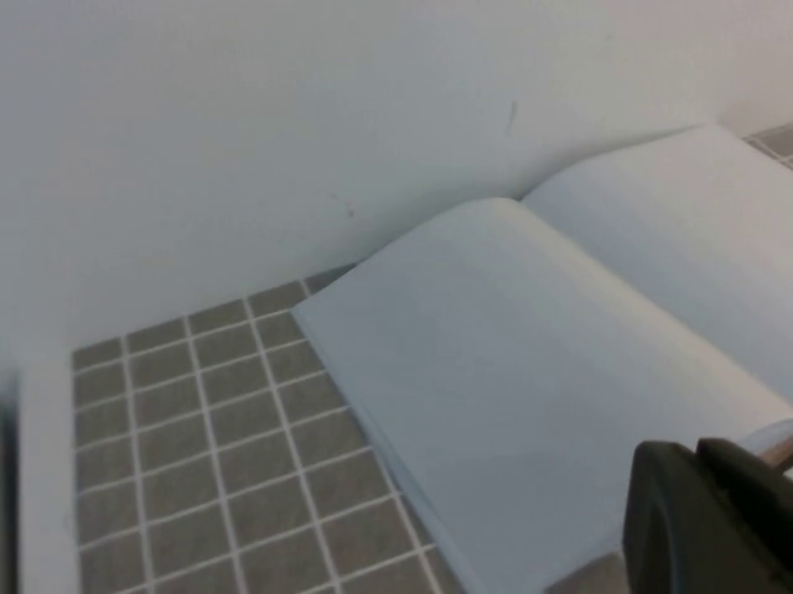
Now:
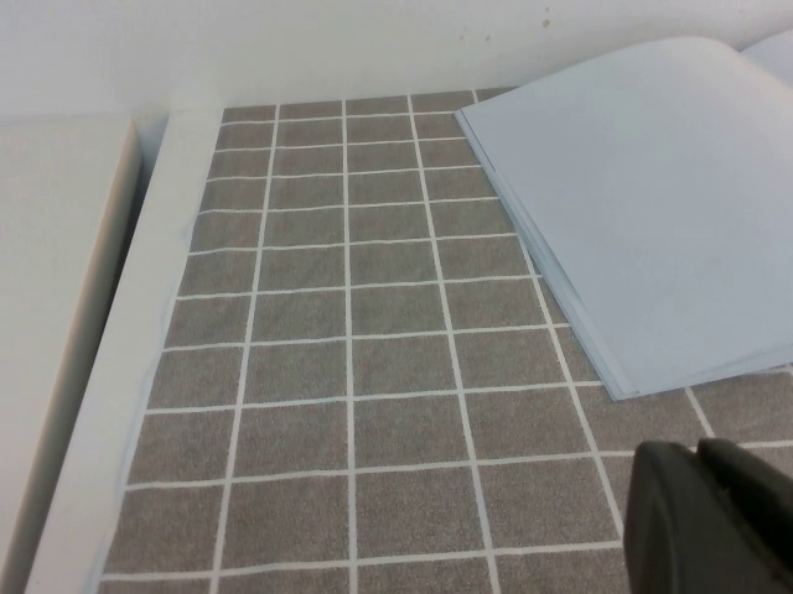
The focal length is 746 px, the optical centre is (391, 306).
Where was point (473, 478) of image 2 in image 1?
out of view
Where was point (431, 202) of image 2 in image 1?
[291, 426]
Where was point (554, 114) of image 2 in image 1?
[379, 303]
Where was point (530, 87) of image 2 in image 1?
[353, 273]
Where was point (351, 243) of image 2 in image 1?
[227, 496]
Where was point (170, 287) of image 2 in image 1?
out of view
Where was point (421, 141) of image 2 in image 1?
[267, 352]
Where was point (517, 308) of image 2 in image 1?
[388, 537]
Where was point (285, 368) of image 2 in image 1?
out of view
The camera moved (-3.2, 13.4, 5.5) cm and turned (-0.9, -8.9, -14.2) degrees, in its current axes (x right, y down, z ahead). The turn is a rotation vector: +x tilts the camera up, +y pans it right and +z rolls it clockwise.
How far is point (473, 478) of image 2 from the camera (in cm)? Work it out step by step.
Same point in image 1: out of view, so can't triangulate
Depth by eye ≈ 31.3 cm
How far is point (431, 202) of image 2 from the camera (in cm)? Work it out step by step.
Same point in image 1: (291, 426)
Lens distortion: small
With the camera's turn undone = (291, 426) rotated by (0.9, 8.9, 14.2) degrees = (382, 399)
Parallax in y = 399 - 202 = 197 px
Pixels from centre = 399 - 306 = 93 px
Depth = (focal length * move down - pixels from centre * move ahead) / parallax = (746 * 13.4 - 93 * 5.5) / 197 = (9996.4 - 511.5) / 197 = 9484.9 / 197 = 48.1 cm
